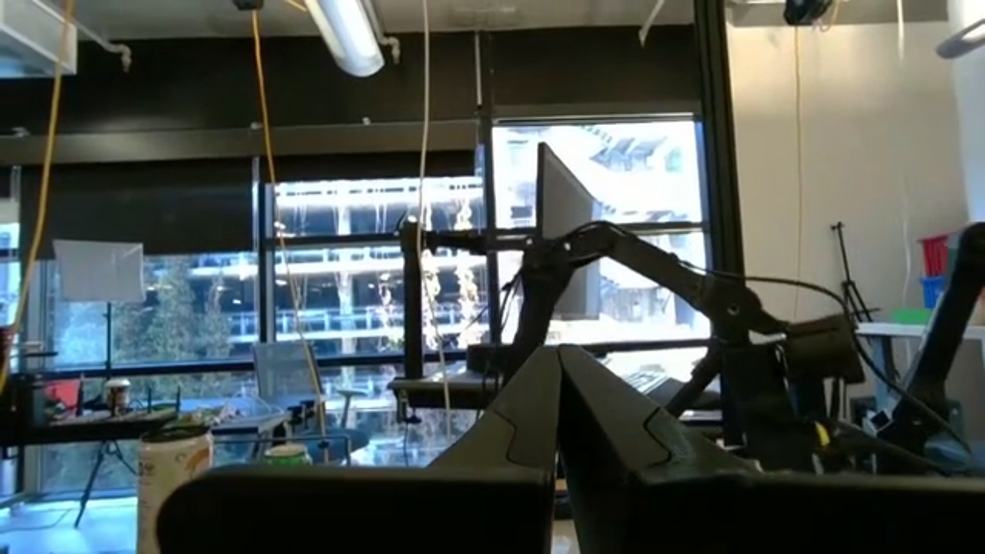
Would the can @ x=176, y=448 remain out ahead of the end effector after it moves 400 mm forward?
Options: No | Yes
No
The can @ x=176, y=448 on the left side of the tool?
Options: No | Yes
Yes
